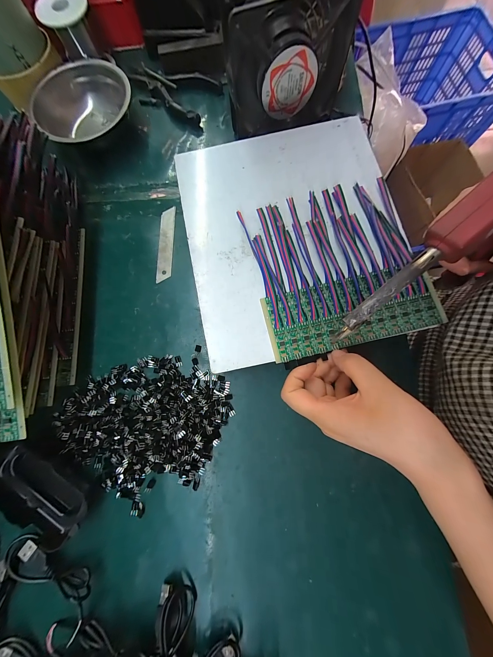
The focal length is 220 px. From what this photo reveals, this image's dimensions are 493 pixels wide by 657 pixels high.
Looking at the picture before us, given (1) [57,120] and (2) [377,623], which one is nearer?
(2) [377,623]

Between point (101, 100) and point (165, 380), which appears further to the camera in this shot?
point (101, 100)

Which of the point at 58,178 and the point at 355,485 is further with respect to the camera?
the point at 58,178

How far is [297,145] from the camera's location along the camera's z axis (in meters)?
0.258

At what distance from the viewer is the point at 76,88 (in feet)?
0.981

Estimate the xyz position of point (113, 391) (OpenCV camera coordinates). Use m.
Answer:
(-0.144, 0.068, 0.242)

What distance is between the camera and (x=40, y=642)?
7.89 inches

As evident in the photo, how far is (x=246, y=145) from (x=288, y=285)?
177 millimetres

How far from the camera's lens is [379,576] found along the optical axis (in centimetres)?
20.1

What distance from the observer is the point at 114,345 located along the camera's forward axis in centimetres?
25.5

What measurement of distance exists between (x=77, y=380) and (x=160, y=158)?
302 millimetres

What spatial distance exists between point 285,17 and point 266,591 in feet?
1.747

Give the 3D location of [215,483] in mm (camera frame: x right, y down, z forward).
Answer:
(-31, 155, 222)

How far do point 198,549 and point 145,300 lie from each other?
262 mm

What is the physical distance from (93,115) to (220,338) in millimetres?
377

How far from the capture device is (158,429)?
0.223 meters

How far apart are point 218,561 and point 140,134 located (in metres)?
0.509

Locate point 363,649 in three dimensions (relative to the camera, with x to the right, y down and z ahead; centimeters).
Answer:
(10.1, 27.8, 19.2)

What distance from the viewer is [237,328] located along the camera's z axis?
0.220 metres

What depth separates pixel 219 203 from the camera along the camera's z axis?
247 mm

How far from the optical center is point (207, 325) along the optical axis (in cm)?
22.0
